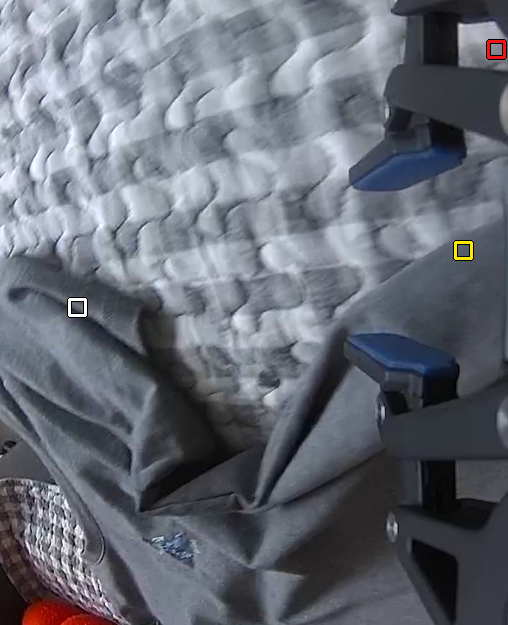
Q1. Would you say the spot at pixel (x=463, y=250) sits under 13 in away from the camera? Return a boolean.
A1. true

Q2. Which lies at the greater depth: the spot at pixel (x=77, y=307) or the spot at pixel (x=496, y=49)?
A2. Between the spot at pixel (x=77, y=307) and the spot at pixel (x=496, y=49), the object deeper in the scene is the spot at pixel (x=77, y=307).

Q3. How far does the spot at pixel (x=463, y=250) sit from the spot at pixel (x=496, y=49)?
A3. The 3D distance between the spot at pixel (x=496, y=49) and the spot at pixel (x=463, y=250) comes to 2.6 in.

